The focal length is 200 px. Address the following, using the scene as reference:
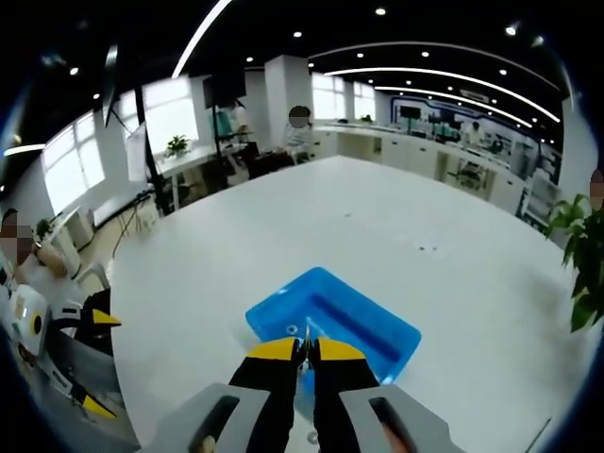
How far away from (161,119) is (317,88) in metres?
3.98

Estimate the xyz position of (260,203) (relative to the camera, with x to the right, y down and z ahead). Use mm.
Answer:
(-127, -117, 574)

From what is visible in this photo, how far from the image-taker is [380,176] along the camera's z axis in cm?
74.1

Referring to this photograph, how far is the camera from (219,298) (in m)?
0.29

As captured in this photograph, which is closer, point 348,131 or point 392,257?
point 392,257

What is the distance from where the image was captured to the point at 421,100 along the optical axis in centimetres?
422.6

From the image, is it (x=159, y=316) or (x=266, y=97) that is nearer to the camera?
(x=159, y=316)

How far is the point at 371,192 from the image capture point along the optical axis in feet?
1.98

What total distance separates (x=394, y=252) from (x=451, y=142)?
5178 millimetres

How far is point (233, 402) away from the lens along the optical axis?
47mm

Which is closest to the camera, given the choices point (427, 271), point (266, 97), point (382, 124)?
point (427, 271)

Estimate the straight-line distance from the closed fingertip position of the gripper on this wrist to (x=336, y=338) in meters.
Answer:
0.13

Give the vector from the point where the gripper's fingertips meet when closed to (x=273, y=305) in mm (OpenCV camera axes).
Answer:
(-42, 15, 111)

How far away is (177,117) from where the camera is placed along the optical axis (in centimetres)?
284.0

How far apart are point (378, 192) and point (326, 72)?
225.84 inches

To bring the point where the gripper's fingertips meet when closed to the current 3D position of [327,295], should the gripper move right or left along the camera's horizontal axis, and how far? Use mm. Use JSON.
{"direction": "right", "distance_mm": 30}

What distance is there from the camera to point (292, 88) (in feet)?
10.28

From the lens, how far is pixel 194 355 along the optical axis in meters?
0.21

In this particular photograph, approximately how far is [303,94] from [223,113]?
9.591 feet

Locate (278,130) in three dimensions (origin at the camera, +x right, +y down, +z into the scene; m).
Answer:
(-0.529, -2.385, 3.750)

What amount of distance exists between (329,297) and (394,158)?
2.58 m

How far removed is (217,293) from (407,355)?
290mm

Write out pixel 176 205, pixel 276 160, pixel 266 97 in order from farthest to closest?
pixel 266 97 → pixel 276 160 → pixel 176 205

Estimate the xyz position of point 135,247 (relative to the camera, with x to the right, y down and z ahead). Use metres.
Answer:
(-0.498, 0.014, 0.437)

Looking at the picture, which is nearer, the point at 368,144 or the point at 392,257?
the point at 392,257

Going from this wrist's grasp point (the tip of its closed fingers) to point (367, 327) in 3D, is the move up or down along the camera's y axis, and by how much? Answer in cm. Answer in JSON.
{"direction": "down", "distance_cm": 4.7}

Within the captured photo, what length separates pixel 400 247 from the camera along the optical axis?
0.37 meters
